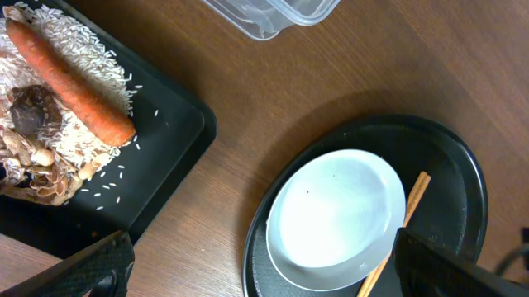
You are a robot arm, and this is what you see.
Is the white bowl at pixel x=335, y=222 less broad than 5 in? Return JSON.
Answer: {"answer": false}
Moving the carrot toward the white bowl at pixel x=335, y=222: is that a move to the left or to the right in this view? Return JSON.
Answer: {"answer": "right"}
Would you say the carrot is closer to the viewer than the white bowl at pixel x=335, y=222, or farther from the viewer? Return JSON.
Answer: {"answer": "closer"}
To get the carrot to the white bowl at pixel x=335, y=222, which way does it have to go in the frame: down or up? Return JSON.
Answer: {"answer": "down"}
